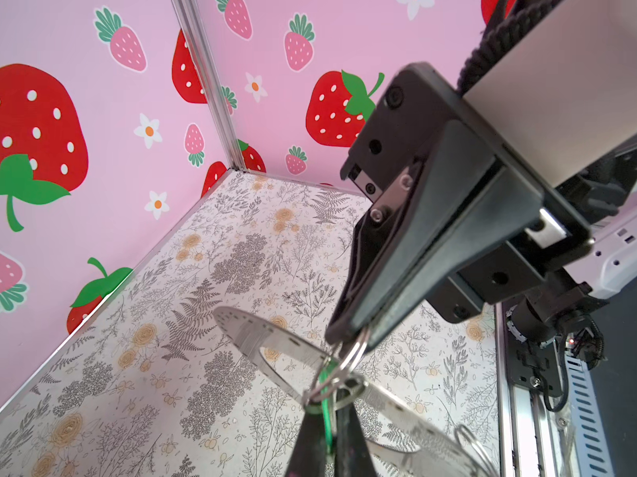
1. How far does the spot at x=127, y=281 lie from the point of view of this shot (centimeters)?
58.5 cm
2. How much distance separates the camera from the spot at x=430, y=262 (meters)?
0.075 m
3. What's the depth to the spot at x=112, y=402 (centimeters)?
42.5 cm
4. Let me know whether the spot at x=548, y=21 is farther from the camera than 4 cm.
yes
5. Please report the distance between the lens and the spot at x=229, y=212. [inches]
27.4 in
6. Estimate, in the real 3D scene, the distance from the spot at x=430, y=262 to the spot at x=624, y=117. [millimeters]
76 mm
